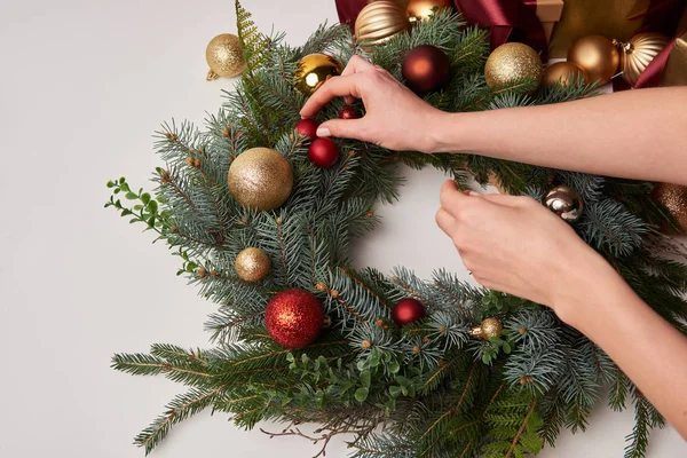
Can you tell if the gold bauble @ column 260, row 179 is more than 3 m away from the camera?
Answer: no
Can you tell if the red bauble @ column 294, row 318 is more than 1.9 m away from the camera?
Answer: no
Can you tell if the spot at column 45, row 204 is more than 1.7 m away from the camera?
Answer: no
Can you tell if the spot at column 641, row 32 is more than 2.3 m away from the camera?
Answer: no
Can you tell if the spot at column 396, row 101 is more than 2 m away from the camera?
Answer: no
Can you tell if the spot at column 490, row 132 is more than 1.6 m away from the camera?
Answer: no
